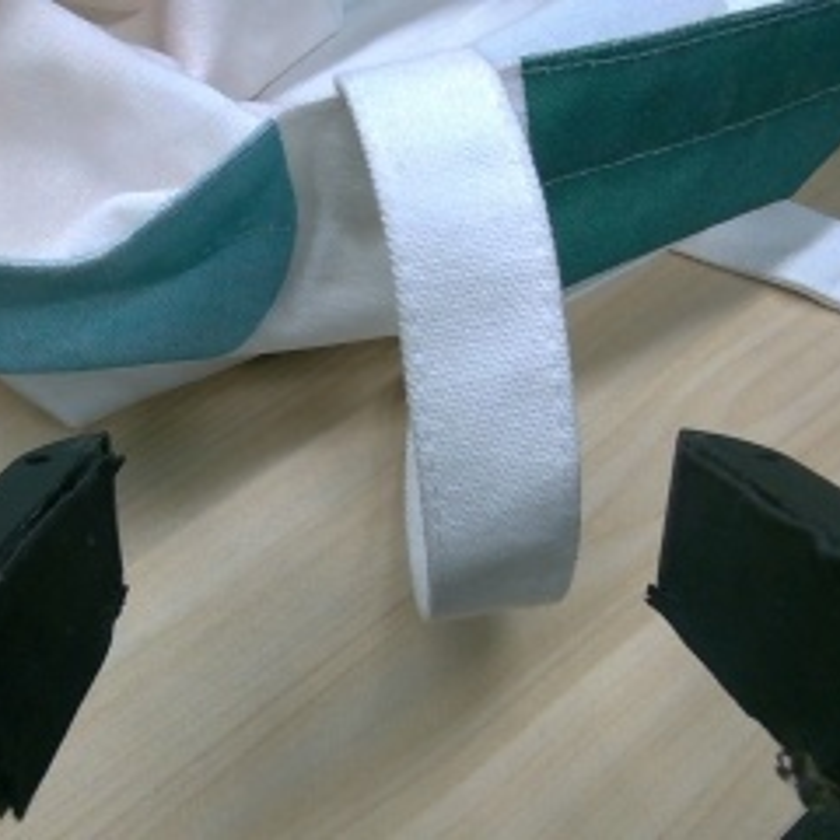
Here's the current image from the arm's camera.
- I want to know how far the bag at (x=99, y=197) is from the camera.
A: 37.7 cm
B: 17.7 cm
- B
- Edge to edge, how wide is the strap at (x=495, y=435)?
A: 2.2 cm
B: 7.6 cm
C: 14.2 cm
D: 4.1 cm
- A
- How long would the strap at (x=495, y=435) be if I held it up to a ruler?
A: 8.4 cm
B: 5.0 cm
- A
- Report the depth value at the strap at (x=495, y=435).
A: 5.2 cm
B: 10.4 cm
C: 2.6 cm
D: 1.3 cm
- B
